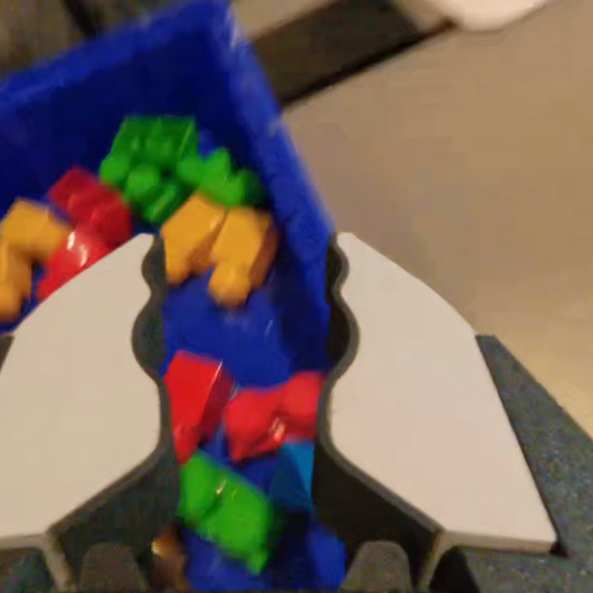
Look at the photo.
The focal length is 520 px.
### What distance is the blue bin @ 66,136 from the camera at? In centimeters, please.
39.6 cm

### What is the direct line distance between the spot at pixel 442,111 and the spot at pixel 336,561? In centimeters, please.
31.9 cm

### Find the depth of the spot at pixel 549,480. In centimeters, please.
7.1 cm

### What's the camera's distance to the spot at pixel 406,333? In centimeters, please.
9.4 cm

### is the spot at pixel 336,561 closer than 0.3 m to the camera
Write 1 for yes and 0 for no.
1

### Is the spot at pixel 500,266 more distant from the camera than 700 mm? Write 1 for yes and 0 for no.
0

